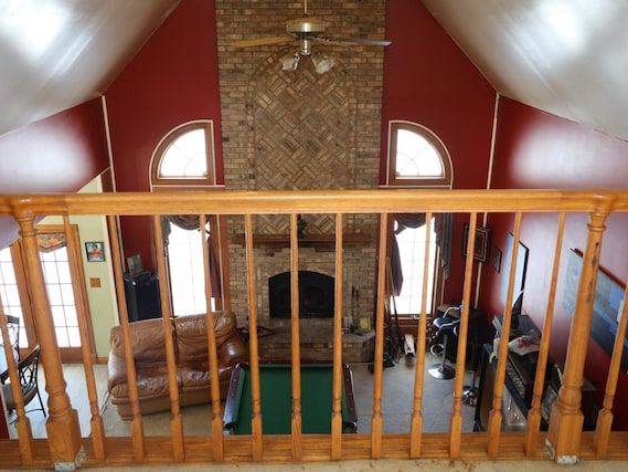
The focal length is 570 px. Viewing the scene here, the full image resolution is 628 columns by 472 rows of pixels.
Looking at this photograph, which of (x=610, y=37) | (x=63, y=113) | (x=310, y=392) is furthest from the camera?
(x=63, y=113)

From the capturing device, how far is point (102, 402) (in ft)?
23.7

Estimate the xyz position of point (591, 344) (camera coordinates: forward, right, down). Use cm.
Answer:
(504, 245, 96)

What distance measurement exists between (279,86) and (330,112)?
743 mm

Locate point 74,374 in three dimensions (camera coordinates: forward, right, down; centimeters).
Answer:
(800, -338, 194)

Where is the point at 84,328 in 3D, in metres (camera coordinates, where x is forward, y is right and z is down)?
(1.94, -0.79, 0.32)

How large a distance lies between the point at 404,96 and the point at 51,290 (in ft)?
18.5

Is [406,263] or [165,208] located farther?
[406,263]

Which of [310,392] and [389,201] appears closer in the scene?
[389,201]

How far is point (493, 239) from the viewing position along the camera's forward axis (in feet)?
25.7

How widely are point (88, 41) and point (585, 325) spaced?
15.6 ft

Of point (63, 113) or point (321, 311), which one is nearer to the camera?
point (63, 113)

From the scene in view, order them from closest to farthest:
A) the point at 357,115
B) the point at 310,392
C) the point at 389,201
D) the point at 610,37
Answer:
the point at 389,201, the point at 610,37, the point at 310,392, the point at 357,115

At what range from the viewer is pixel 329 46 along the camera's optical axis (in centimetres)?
724

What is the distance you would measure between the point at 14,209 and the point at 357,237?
622cm

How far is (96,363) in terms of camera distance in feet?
27.3

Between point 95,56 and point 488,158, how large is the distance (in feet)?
17.1

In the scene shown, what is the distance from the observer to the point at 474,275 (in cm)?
829

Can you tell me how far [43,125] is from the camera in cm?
577

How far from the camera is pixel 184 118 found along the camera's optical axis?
771 centimetres

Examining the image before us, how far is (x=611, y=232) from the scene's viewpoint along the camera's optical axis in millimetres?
4740

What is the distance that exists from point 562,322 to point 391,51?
4.01 meters

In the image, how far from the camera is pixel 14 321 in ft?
21.9
